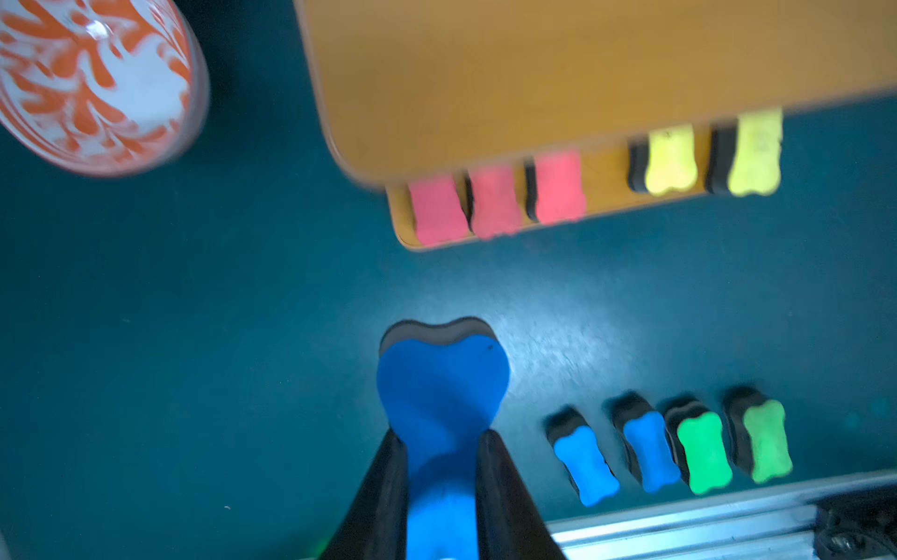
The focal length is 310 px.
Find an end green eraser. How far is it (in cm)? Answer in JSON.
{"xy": [755, 413], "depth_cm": 27.0}
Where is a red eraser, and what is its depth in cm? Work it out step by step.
Position in the image: (496, 218)
Opposite edges: (472, 206), (515, 198)
Size in pixels = √((515 − 472)² + (206 − 198)²) = 44 px
Physical size ≈ 3.1 cm
Distance from the camera = focal length × physical size / size in pixels = 310 × 3.1 / 44 = 21.8 cm
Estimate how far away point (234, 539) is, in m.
0.294
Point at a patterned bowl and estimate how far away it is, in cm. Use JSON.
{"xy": [104, 74], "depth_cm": 20.1}
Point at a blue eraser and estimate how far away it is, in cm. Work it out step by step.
Position in the image: (571, 436)
Opposite edges: (565, 466), (598, 448)
Size in pixels = √((598 − 565)² + (466 − 448)²) = 38 px
Physical size ≈ 3.2 cm
Distance from the camera = focal length × physical size / size in pixels = 310 × 3.2 / 38 = 26.1 cm
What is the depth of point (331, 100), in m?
0.096
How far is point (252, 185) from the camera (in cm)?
23.7
